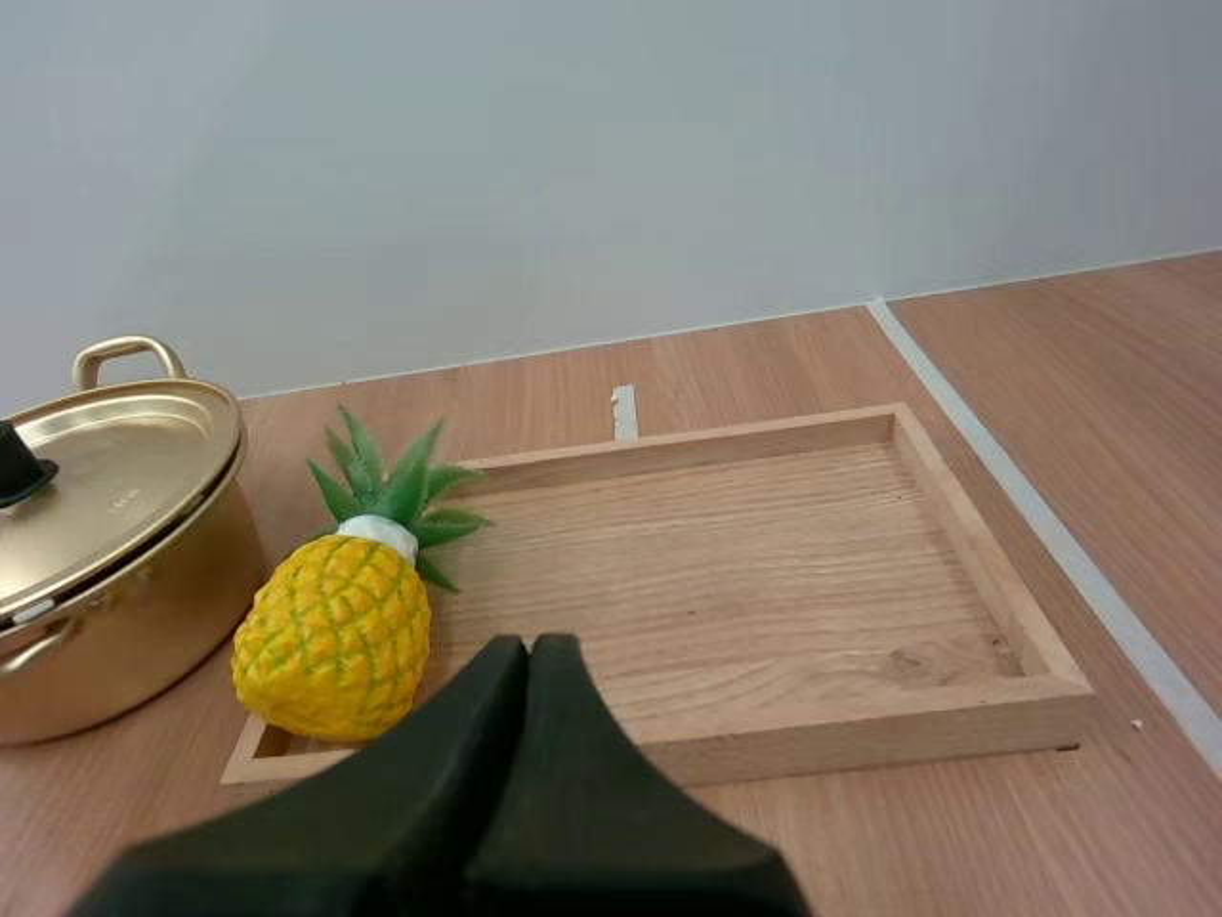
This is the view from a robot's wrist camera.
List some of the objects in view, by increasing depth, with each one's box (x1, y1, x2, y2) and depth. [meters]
yellow toy pineapple: [233, 409, 489, 741], 0.217 m
gold metal pot: [0, 338, 265, 743], 0.253 m
wooden tray: [223, 405, 1092, 785], 0.270 m

